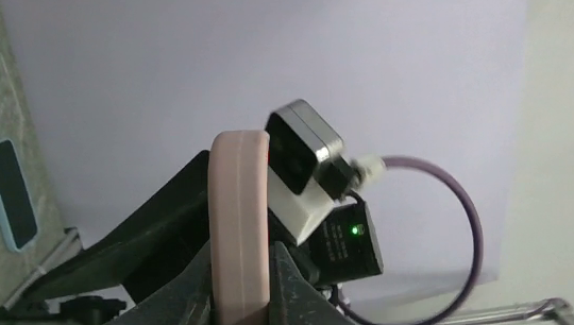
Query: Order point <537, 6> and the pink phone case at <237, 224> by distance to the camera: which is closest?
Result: The nearer one is the pink phone case at <237, 224>.
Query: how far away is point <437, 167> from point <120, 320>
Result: My estimate is 34.3 in.
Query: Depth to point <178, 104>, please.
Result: I'd say 31.3 in.
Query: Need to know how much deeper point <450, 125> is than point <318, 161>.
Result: 25.4 in, approximately.
